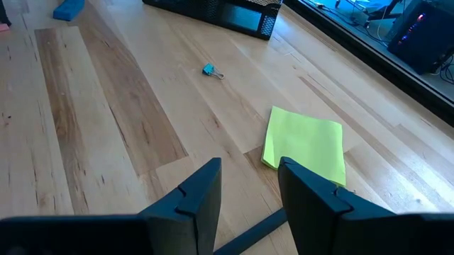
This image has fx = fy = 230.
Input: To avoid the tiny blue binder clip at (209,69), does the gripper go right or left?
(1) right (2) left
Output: 1
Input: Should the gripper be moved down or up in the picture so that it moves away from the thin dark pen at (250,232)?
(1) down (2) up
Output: 2
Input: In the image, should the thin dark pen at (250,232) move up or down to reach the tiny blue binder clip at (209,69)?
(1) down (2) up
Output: 2
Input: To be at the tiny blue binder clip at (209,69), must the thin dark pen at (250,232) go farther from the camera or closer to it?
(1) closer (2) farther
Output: 2
